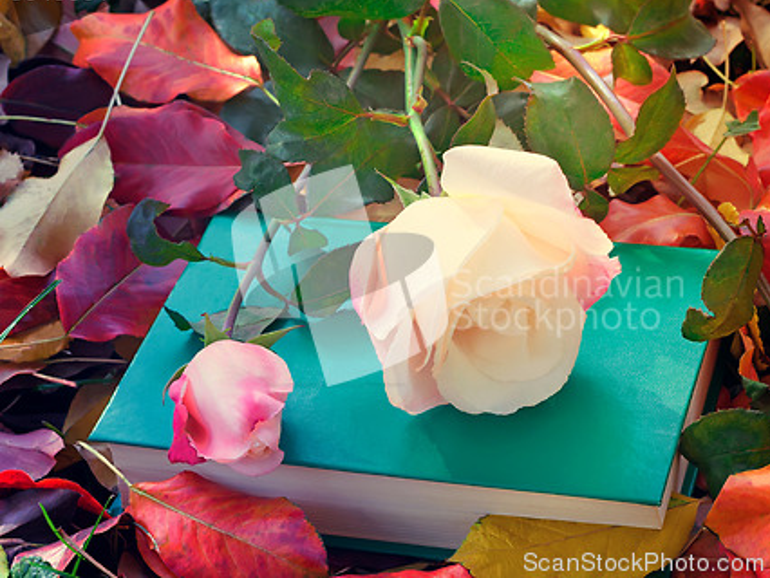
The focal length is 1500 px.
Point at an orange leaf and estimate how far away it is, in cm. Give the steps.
Location: (165, 55)
Edge pixels: (73, 33), (259, 74)
Apparent span = √((259 − 73)² + (74 − 33)²) = 190 px
Physical span ≈ 7.8 cm
Distance = focal length × physical span ÷ apparent span = 1500 × 7.8 ÷ 190 = 61.6 cm
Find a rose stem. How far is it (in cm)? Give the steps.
Location: (414, 102)
Edge pixels: (403, 20), (431, 194)
Apparent span = √((431 − 403)² + (194 − 20)²) = 176 px
Physical span ≈ 6.3 cm
Distance = focal length × physical span ÷ apparent span = 1500 × 6.3 ÷ 176 = 53.7 cm
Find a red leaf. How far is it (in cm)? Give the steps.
Location: (172, 156)
Edge pixels: (78, 132), (235, 172)
Apparent span = √((235 − 78)² + (172 − 132)²) = 162 px
Physical span ≈ 6.4 cm
Distance = focal length × physical span ÷ apparent span = 1500 × 6.4 ÷ 162 = 59.3 cm
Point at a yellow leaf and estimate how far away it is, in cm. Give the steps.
Location: (573, 546)
Edge pixels: (452, 557), (685, 539)
Apparent span = √((685 − 452)² + (557 − 539)²) = 234 px
Physical span ≈ 7.6 cm
Distance = focal length × physical span ÷ apparent span = 1500 × 7.6 ÷ 234 = 48.7 cm
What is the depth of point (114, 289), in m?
0.555
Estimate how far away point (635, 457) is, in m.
0.480
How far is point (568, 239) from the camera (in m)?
0.446
